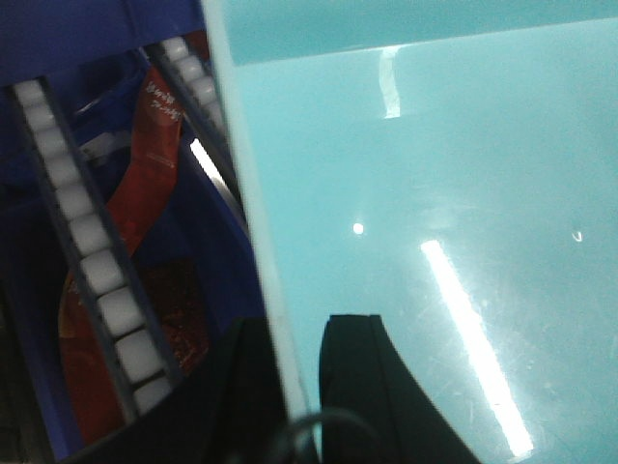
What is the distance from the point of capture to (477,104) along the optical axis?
0.232m

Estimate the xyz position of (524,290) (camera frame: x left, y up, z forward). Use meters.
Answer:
(-0.097, -0.033, 0.206)

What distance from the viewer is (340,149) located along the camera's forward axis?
0.716 feet

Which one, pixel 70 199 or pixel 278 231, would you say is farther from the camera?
pixel 70 199

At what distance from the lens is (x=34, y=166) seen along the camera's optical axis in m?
0.446

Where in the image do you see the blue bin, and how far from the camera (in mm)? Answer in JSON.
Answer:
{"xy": [435, 194], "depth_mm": 214}

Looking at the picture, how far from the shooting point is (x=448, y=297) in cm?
19.7

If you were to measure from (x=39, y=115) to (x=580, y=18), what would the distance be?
1.534 feet

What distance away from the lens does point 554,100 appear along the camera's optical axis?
0.239 meters

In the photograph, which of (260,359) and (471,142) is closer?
(260,359)

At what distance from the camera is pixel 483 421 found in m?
0.183

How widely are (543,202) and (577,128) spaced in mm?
47

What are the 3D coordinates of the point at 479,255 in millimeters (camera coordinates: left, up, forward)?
(-78, -18, 206)

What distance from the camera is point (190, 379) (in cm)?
8.8

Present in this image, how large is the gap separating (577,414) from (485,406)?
4.1cm

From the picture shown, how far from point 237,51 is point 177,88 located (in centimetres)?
34.8

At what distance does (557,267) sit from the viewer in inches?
8.31

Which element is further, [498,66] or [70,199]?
[70,199]
